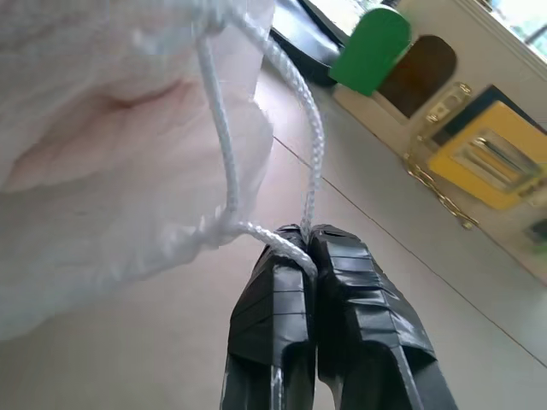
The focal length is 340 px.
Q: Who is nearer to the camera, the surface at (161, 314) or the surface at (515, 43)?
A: The surface at (161, 314)
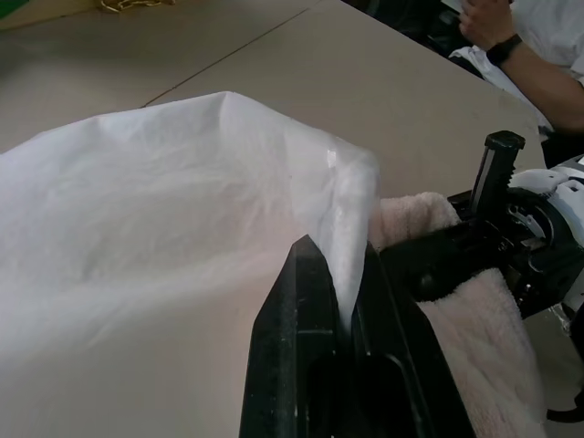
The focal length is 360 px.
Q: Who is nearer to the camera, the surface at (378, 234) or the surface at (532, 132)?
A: The surface at (378, 234)
